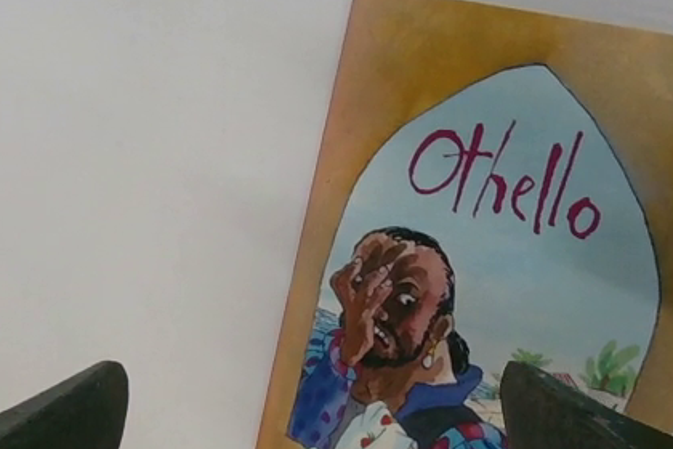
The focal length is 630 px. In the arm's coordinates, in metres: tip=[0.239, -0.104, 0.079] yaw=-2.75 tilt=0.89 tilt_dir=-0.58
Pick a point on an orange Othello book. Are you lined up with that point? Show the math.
Orange Othello book: pixel (521, 302)
Spot straight below the gripper: (431, 322)
Error right in the image ≈ 0.028 m
Error up in the image ≈ 0.010 m
Image right, in the arm's axes = (cos(yaw), sin(yaw)) = (cos(-2.75), sin(-2.75)) = (-0.924, -0.382)
Image up, in the arm's axes = (-sin(yaw), cos(yaw)) = (0.382, -0.924)
Move = error right * image right + error up * image up = 0.028 * (-0.924, -0.382) + 0.010 * (0.382, -0.924) = (-0.022, -0.020) m
Goal = tip + move = (0.239, -0.104) + (-0.022, -0.020) = (0.217, -0.124) m
Distance to move = sqrt((-0.022)^2 + (-0.020)^2) = 0.030 m
Lined up (within 0.02 m)? 0.030 >= 0.02, so no
